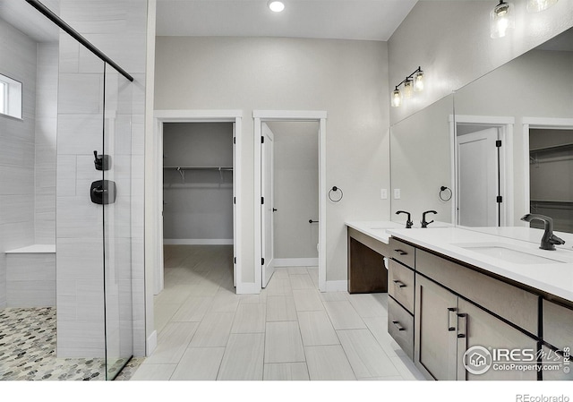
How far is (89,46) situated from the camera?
1.48 metres

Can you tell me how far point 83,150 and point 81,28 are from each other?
35.0 inches

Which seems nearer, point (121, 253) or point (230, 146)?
point (121, 253)

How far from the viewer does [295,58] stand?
3.17 metres

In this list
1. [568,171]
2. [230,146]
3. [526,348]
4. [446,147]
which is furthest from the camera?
[230,146]

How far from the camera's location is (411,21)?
2756mm

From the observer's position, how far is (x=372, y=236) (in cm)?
248

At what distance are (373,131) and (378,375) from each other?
2.50 m

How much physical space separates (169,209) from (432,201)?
524cm

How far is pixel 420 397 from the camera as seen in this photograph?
46 cm

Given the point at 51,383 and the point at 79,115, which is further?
the point at 79,115

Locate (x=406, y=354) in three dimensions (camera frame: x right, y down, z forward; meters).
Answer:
(0.78, 0.99, 1.79)

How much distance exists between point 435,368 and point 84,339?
1.86m

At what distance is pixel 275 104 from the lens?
3.14m

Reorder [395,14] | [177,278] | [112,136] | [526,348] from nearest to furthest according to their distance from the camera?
[526,348], [112,136], [395,14], [177,278]

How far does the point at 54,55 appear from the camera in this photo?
1303mm

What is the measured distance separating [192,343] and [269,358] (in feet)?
2.00

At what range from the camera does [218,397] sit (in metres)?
0.48

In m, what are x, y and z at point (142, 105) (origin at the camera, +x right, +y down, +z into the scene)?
(-0.97, -0.64, 1.85)

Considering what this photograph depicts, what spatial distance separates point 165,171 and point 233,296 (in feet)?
12.9

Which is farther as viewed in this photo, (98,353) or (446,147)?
(446,147)

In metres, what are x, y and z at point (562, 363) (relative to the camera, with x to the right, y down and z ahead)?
(0.82, 0.48, 0.82)

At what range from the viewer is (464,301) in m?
1.23
